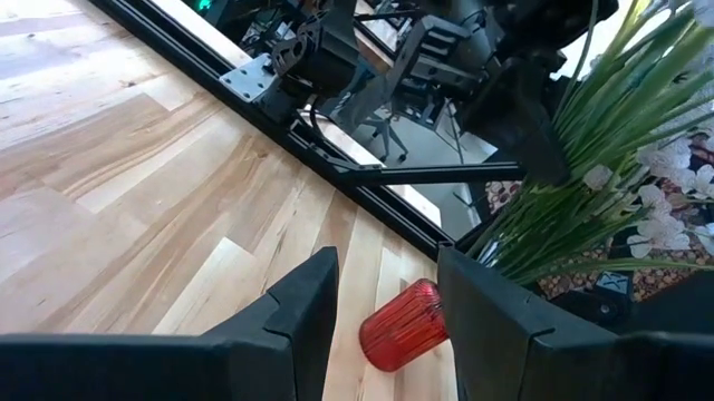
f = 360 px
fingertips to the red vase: 251 mm
